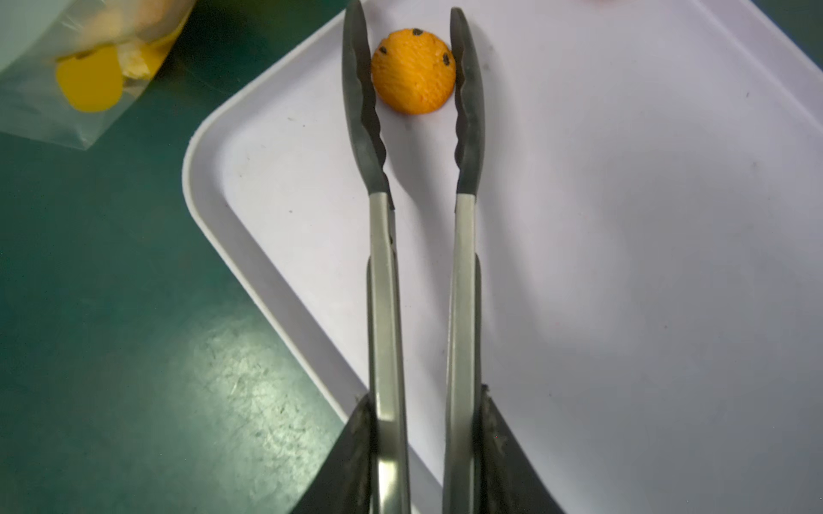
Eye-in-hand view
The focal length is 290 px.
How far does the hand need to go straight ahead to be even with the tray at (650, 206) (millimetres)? 77 millimetres
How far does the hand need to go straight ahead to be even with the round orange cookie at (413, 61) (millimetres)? 98 millimetres
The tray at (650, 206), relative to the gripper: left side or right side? right
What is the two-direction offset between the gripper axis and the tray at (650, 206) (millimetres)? right: 113 millimetres; up: 41 millimetres
